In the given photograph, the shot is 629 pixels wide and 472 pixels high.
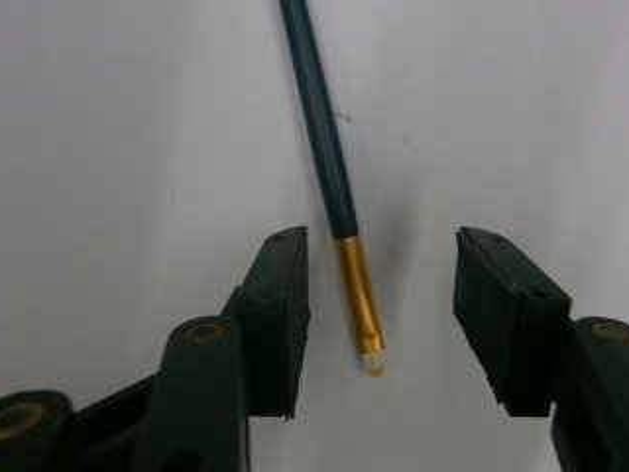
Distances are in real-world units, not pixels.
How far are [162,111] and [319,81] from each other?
42mm

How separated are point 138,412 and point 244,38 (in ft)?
0.299

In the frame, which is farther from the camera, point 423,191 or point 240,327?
point 423,191

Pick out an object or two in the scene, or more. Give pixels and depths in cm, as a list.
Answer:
- pencil (329,181): 11.4 cm

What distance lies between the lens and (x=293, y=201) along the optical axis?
12.1 cm

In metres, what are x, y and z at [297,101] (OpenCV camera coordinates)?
(-0.004, -0.036, 0.116)

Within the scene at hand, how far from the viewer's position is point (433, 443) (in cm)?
13.7

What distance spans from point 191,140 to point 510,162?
0.090 metres

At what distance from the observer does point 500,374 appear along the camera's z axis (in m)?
0.073

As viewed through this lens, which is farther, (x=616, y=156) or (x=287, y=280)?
(x=616, y=156)

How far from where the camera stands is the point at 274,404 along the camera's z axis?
0.073 meters

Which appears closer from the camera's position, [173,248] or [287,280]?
[287,280]

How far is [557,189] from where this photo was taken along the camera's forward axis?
0.123m

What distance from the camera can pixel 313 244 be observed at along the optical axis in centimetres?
12.3

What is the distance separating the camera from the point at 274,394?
73 millimetres

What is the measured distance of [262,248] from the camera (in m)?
0.088

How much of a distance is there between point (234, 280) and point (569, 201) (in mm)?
103

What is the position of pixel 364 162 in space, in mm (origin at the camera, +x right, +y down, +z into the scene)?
(14, -21, 120)
